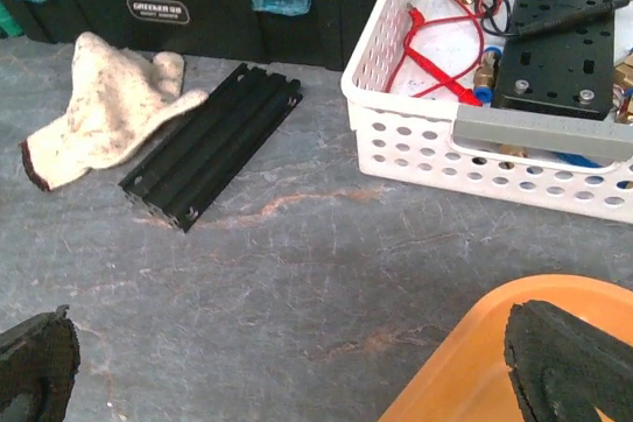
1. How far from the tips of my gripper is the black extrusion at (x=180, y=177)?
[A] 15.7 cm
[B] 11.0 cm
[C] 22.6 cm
C
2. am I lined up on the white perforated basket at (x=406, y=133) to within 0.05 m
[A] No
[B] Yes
A
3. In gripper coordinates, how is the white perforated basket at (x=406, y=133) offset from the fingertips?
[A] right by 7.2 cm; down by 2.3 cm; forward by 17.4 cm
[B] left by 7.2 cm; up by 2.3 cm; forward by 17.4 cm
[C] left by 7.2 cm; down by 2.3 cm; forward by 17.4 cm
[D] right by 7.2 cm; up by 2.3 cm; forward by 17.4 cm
A
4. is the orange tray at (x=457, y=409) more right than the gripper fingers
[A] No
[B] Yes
B
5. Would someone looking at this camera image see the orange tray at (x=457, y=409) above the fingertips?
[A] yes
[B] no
B
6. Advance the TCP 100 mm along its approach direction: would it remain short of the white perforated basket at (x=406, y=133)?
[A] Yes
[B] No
A
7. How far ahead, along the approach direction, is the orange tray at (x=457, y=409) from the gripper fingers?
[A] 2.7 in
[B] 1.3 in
A
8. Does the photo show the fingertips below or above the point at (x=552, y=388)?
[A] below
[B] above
B
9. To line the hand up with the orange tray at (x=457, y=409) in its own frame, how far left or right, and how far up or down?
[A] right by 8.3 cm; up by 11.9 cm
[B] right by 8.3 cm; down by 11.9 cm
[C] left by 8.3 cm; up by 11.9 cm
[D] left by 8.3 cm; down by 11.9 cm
B
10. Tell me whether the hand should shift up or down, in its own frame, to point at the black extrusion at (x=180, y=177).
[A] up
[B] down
B
